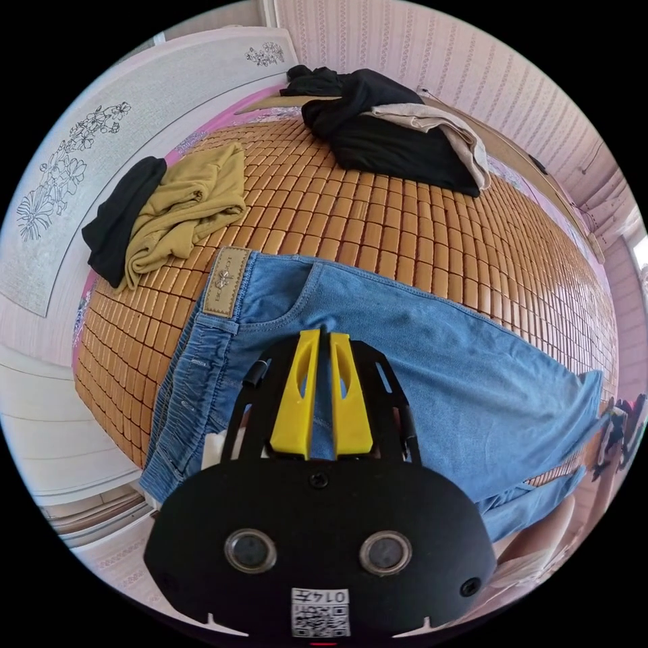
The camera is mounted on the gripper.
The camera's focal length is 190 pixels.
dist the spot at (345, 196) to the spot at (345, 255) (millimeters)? 113 millimeters
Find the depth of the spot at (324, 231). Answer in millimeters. 231 millimeters
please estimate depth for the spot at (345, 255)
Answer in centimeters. 22.3 centimeters
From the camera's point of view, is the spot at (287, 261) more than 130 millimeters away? yes
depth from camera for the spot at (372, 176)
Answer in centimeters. 25.7 centimeters
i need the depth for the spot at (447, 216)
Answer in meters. 0.240 meters
